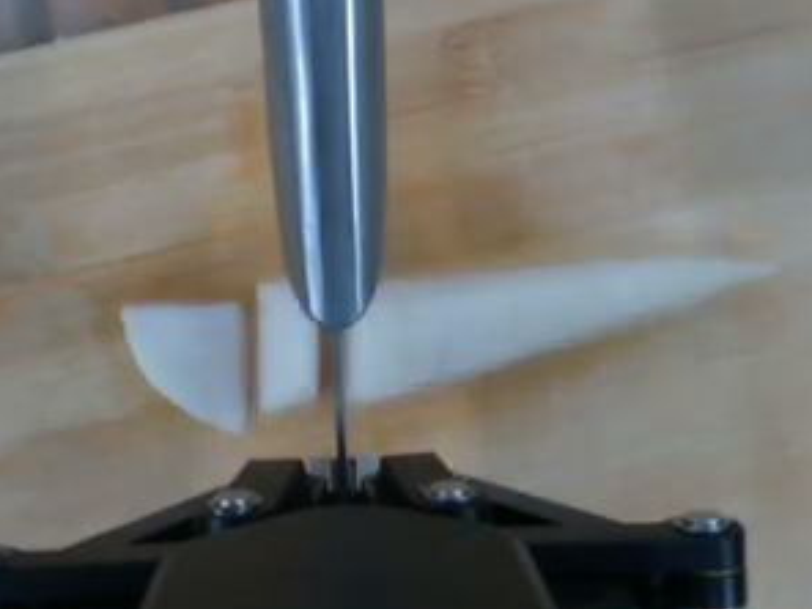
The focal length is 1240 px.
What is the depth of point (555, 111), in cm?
32.3
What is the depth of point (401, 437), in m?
0.330
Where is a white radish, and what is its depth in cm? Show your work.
Location: (187, 338)
Edge pixels: (182, 307), (185, 411)
Span in the image = √((185 - 182)² + (411 - 307)²) = 104 px
True span ≈ 2.7 cm
Depth = focal length · true span / span in the image = 1240 · 2.7 / 104 = 32.2 cm
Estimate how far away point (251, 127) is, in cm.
32.3
